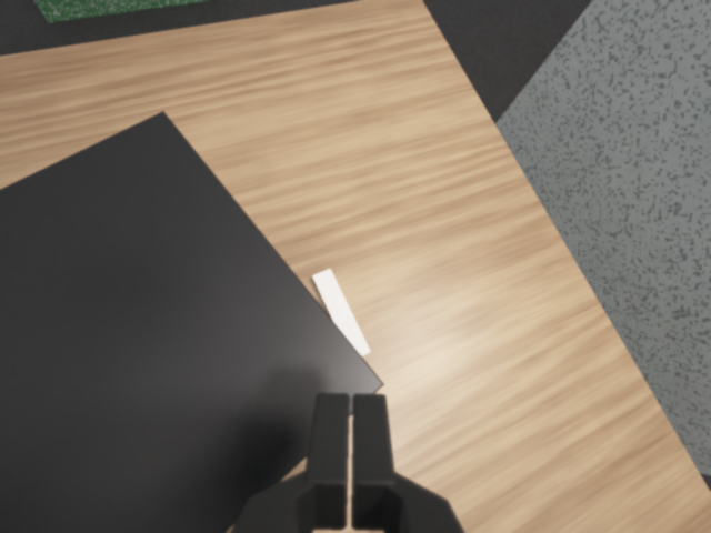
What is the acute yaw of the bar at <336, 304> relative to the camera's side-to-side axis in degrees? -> 64
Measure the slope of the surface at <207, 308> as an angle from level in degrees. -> 0
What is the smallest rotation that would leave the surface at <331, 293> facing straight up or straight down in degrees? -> 0
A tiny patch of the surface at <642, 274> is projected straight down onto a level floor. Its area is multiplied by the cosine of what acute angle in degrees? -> 90
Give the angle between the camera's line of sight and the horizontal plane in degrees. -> 70
